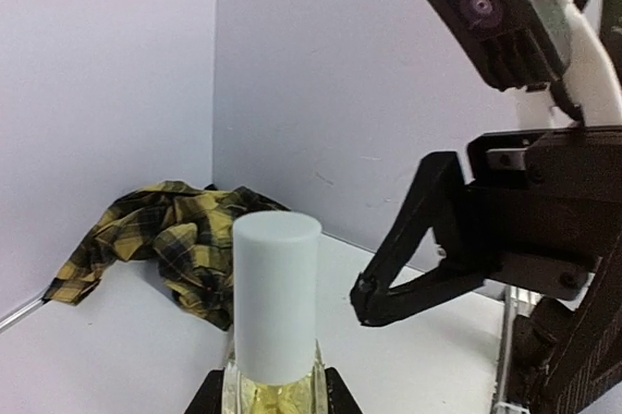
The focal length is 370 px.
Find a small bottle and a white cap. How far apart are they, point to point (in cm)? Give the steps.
Small bottle: pixel (275, 386), depth ~ 7.1 cm
White cap: pixel (277, 243), depth ~ 6.4 cm
Offset in the image plane ~ 3.2 cm
Depth offset = 7.1 - 6.4 = 0.7 cm
Distance = sqrt(offset in the image plane**2 + depth offset**2) = sqrt(3.2**2 + 0.7**2) = 3.3 cm
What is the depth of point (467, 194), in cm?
14.7
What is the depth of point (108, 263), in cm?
63.9
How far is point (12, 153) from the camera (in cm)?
47.2
